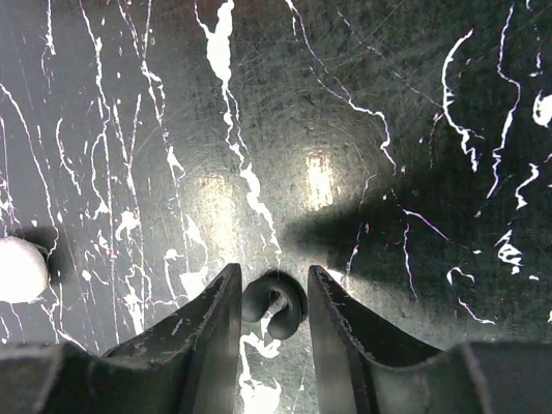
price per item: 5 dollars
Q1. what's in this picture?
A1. a dark gripper is reaching toward a small dark curved object on a black marbled surface with white veins, and there's a rounded white object at the left edge.

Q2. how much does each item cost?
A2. each item costs 5 dollars.

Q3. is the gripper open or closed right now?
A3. it's open, with a gap between the two fingers.

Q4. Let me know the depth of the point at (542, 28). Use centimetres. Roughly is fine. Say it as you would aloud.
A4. Eleven centimetres.

